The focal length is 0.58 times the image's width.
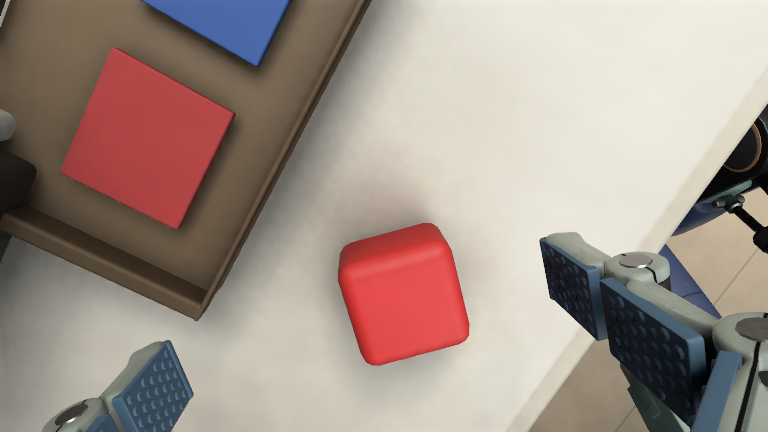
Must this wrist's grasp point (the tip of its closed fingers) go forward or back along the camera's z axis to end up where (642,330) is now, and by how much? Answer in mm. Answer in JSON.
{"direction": "back", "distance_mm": 60}

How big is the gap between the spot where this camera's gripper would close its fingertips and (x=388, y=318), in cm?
2.5

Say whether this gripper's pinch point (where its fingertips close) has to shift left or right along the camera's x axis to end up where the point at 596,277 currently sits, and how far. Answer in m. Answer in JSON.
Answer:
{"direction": "right", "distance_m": 0.070}

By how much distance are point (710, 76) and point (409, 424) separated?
0.231 metres

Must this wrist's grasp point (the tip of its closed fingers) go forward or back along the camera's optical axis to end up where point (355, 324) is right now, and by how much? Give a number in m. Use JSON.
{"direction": "forward", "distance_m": 0.024}

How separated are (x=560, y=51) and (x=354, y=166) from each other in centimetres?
10.8

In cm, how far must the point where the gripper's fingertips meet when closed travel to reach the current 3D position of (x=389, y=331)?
2.8

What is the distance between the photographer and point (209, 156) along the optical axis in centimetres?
18.2

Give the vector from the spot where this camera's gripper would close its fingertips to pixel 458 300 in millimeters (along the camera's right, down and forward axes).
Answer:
(39, -2, 24)

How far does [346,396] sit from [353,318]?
0.247 feet

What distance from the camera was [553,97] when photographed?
8.31 inches

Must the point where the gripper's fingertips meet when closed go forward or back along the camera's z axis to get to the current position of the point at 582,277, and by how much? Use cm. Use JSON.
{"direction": "back", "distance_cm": 3.3}

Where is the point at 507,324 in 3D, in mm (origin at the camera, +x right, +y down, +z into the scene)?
(65, 57, 239)

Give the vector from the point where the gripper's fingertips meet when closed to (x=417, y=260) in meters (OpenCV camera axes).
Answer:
(0.022, -0.019, 0.017)

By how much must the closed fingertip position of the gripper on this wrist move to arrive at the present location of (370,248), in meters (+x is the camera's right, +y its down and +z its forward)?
(0.002, -0.023, 0.032)

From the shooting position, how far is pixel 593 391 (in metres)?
1.170

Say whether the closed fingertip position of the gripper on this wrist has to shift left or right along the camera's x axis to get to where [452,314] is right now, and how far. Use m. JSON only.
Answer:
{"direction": "right", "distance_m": 0.037}

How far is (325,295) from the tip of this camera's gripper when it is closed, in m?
0.065

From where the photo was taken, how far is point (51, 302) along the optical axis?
22.2 centimetres

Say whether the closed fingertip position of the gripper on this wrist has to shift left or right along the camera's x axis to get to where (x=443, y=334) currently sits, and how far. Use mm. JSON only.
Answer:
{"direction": "right", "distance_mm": 33}
